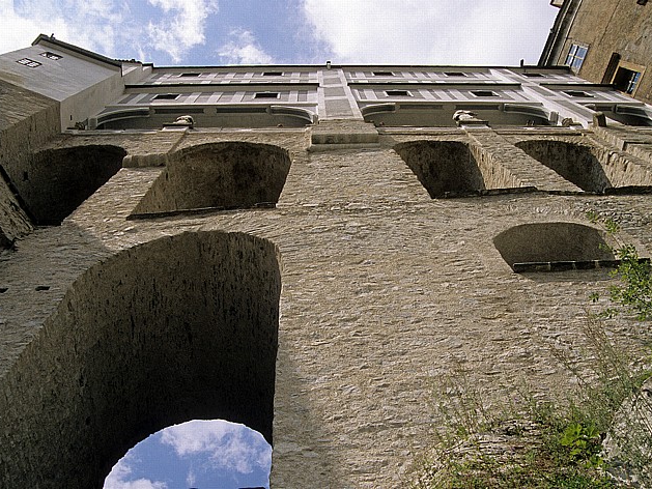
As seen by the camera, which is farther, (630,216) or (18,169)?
(18,169)

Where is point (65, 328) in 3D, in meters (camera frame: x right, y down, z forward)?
(-2.75, 0.89, 6.04)

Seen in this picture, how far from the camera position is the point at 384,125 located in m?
16.6

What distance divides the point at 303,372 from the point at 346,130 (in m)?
7.73

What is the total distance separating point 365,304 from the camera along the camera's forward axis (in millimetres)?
5832

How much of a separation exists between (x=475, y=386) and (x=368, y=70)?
1973 centimetres

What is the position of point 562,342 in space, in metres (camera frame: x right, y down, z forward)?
(2.16, 0.89, 5.17)

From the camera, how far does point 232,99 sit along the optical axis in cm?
1744

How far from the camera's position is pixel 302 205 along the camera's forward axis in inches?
329

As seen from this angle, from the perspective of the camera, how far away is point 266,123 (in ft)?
54.6

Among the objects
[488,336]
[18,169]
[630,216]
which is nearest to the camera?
[488,336]

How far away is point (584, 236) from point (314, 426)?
5322 millimetres

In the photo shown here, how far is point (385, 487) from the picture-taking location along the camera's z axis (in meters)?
3.74

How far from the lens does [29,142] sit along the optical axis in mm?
11601

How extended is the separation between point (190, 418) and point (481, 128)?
8.99 metres

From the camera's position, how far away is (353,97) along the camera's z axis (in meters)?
17.4

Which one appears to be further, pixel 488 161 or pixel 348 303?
pixel 488 161

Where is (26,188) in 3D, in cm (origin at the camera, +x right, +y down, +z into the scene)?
(-598, -113, 1140)

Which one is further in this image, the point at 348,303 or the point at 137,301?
the point at 137,301

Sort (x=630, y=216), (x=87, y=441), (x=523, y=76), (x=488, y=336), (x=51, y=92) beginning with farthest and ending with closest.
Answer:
(x=523, y=76) → (x=51, y=92) → (x=630, y=216) → (x=87, y=441) → (x=488, y=336)

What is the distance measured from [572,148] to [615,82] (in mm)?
9722

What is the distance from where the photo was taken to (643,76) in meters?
18.6

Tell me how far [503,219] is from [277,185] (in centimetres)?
580
